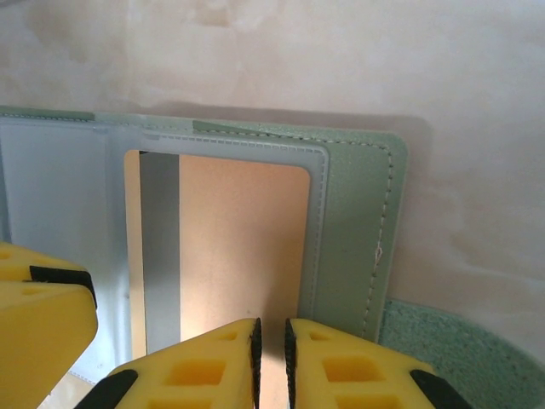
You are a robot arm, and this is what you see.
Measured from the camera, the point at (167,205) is 10 cm away.
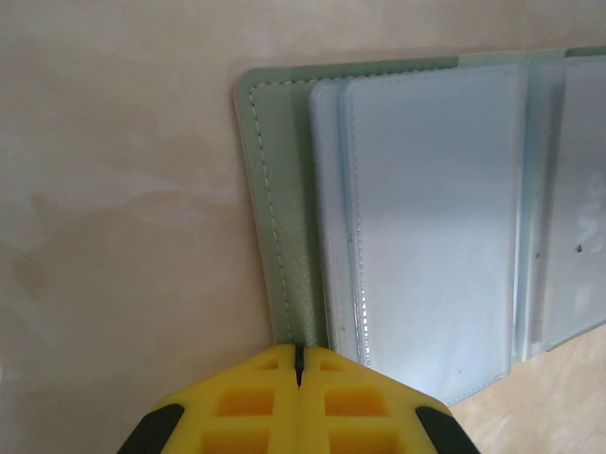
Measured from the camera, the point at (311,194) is 9 cm away.
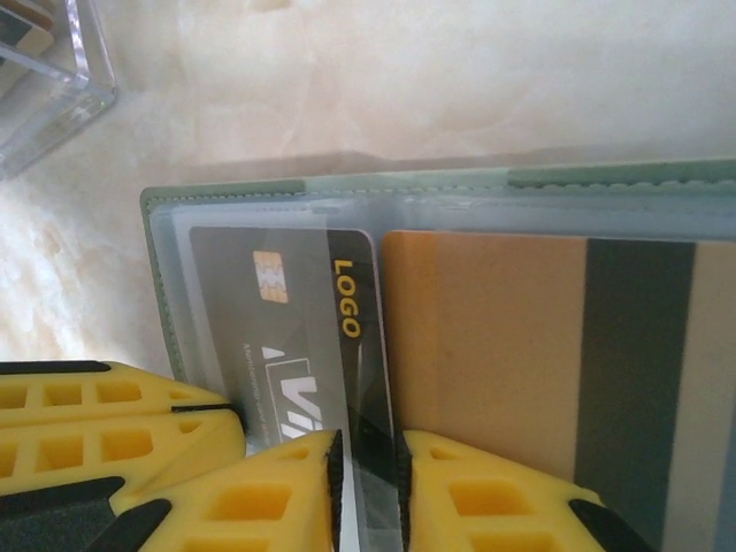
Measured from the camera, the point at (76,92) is 14 cm away.
